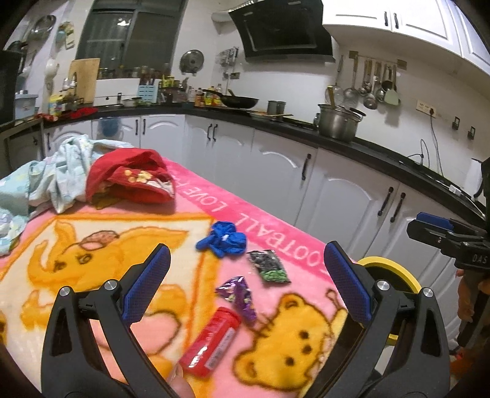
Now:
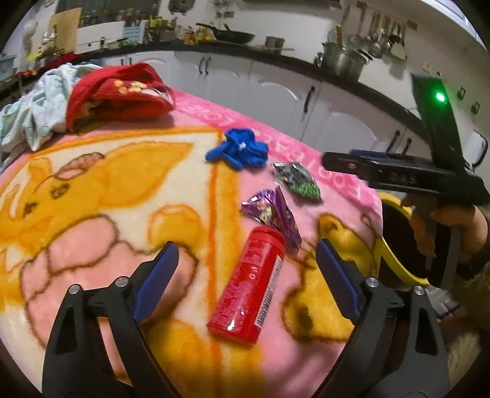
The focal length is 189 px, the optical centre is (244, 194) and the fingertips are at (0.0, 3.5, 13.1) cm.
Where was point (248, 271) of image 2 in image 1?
[206, 335]
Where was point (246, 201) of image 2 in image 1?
[220, 285]
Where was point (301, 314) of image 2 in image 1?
[248, 367]
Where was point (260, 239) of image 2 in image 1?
[219, 316]
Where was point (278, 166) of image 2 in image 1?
[253, 254]
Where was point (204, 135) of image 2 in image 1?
[198, 222]
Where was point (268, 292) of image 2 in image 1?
[218, 349]
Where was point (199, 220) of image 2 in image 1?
[185, 297]
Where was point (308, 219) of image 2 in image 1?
[271, 298]
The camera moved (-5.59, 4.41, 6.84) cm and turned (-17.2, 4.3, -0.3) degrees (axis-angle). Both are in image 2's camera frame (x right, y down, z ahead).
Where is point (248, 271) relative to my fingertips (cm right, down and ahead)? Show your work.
Match in image 1: (206, 335)
Lens distortion: too large to triangulate
Estimated depth ≈ 11.9 cm
Right of the camera ≈ 0.3 cm
Down from the camera ≈ 5.1 cm
Offset = (right, down, depth) - fingertips = (0.3, 5.1, 11.9) - (0.0, 3.5, 13.1) = (0.3, 1.6, -1.2) cm
If I closed now, would that point be between the fingertips? maybe
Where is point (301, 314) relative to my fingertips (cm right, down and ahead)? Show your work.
Match in image 1: (248, 367)
Lens distortion: too large to triangulate
Estimated depth ≈ 12.5 cm
Right of the camera ≈ 4.5 cm
Down from the camera ≈ 9.7 cm
Offset = (right, down, depth) - fingertips = (4.5, 9.7, 12.5) - (0.0, 3.5, 13.1) = (4.5, 6.2, -0.6) cm
If I closed now, would that point be between the fingertips? no
